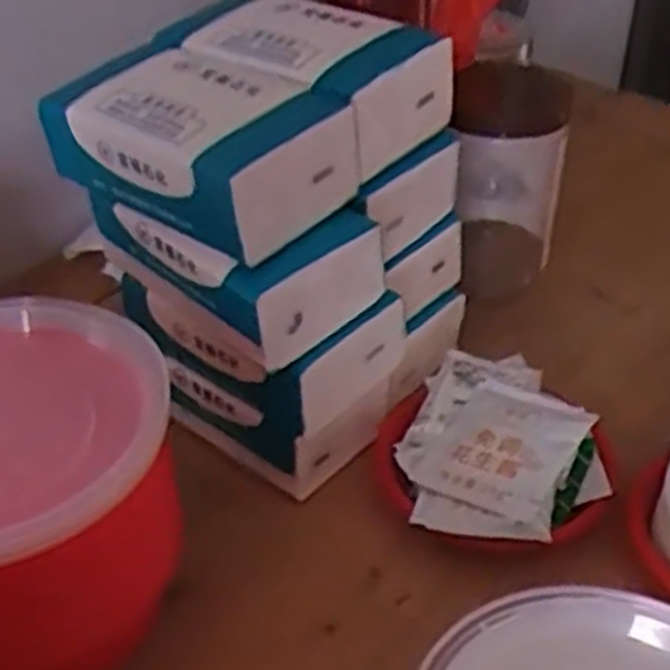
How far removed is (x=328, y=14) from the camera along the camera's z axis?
591 mm

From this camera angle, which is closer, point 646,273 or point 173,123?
point 173,123

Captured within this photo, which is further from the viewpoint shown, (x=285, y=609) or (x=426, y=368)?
(x=426, y=368)

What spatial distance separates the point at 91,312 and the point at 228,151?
0.381 ft

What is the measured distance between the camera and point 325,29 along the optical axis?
1.897ft

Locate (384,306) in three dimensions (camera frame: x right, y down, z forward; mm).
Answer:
(29, -16, 560)

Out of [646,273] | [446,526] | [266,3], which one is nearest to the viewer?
[446,526]

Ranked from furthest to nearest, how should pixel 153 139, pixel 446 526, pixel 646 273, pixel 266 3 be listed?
1. pixel 646 273
2. pixel 266 3
3. pixel 446 526
4. pixel 153 139

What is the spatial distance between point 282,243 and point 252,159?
2.34 inches

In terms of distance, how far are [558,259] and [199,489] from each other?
1.253ft

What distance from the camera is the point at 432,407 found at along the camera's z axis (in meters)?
0.620

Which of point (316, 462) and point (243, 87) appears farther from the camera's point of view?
point (316, 462)

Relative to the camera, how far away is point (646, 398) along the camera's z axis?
2.193 ft

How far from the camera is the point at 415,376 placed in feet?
2.161

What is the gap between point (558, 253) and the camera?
832mm

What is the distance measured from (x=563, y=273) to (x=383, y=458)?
29.5 cm

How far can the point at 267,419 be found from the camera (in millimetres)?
570

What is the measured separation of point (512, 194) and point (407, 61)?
0.316 metres

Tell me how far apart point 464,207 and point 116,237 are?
1.090 ft

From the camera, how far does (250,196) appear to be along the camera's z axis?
0.474 meters

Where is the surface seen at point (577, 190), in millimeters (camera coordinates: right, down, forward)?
(225, -134, 908)

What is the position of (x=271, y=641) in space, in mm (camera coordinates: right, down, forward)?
(-35, 166, 509)

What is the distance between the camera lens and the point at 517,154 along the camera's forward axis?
81.5cm
